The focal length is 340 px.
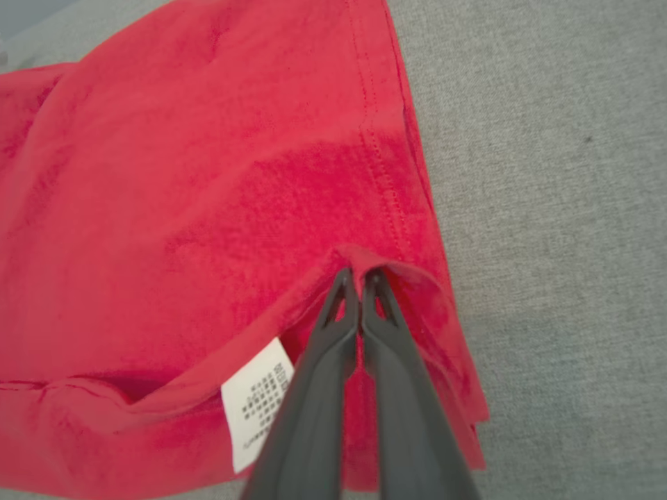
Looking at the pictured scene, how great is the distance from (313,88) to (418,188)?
7.6cm

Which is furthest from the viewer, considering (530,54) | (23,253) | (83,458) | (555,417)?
(23,253)

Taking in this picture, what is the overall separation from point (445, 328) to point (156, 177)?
15.8cm

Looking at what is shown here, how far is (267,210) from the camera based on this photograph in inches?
6.07

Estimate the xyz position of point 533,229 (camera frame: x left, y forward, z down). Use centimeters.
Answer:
(-7.8, 12.9, -0.8)

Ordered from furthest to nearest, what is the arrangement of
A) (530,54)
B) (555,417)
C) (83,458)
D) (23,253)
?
(23,253)
(83,458)
(530,54)
(555,417)

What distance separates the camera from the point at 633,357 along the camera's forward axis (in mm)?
114

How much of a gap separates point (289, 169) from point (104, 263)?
0.113 m

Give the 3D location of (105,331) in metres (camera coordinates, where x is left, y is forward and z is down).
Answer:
(0.115, 0.175, 0.041)

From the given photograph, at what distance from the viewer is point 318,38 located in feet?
0.565

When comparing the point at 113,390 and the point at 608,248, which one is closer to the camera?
the point at 608,248

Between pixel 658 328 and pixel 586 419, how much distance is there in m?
0.041

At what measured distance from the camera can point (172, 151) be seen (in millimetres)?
180

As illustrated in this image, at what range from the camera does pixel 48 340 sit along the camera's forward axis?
186 mm

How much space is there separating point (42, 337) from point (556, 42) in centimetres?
29.4

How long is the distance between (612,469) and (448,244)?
97 millimetres

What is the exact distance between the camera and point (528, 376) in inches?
4.80

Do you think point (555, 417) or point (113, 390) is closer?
point (555, 417)

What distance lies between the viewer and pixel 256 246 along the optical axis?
15.6 centimetres

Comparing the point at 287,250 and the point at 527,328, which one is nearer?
the point at 527,328

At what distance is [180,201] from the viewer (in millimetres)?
172

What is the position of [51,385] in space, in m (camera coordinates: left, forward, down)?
(0.146, 0.177, 0.070)

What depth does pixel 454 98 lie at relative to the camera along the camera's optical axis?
0.485 ft
